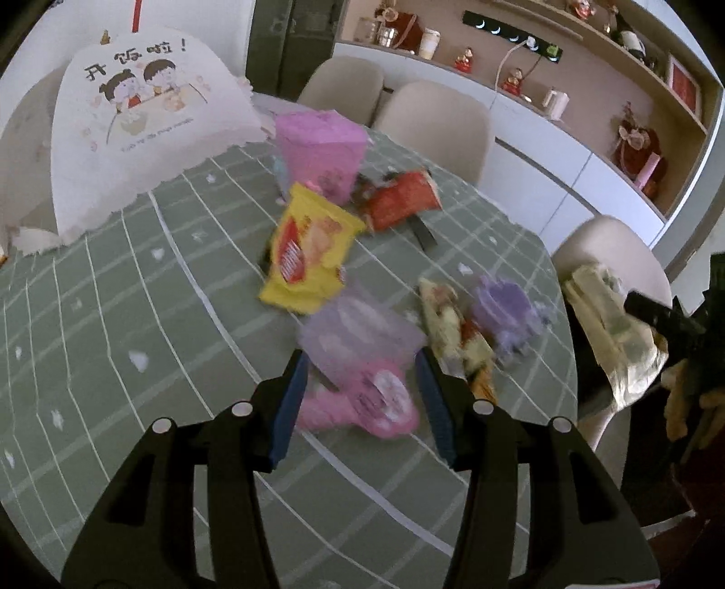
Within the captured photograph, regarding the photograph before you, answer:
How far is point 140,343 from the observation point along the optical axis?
15.4 centimetres

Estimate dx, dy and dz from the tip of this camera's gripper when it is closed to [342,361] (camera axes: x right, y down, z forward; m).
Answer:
(-0.012, 0.016, 0.059)

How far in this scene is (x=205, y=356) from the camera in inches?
6.51

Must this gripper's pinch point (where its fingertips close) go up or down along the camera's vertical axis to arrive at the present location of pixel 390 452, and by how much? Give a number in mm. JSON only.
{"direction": "down", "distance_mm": 70}

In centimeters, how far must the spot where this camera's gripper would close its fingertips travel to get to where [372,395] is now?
4.6

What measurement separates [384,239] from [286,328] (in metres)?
0.142

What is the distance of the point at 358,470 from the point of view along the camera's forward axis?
0.143m

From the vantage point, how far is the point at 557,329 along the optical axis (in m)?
0.263

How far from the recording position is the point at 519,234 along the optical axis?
0.373 m

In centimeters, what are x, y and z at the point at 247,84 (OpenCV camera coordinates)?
(-31.1, -56.7, 56.8)

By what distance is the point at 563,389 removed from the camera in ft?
0.697

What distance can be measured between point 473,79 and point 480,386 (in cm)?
112.5

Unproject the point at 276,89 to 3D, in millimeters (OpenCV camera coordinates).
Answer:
(-525, -1258, 1361)

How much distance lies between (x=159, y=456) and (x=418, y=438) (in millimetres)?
158

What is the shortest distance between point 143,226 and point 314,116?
0.208 m

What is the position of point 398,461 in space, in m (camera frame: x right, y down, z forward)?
(0.025, 0.110, 0.152)

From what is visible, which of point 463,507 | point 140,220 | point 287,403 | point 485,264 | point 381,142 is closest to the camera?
point 287,403

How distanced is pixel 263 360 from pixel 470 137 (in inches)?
36.76

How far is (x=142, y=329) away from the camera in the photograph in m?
0.161

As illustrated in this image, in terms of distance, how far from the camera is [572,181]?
2.449ft

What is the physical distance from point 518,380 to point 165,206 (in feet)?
1.314

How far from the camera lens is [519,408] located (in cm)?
19.2

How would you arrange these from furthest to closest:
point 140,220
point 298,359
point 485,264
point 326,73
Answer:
point 326,73 > point 485,264 > point 140,220 > point 298,359

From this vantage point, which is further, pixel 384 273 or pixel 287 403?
pixel 384 273

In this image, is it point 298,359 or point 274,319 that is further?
point 274,319

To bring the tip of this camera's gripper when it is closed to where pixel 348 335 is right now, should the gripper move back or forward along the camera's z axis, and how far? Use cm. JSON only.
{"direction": "forward", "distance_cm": 7.3}

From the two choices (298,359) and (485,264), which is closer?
(298,359)
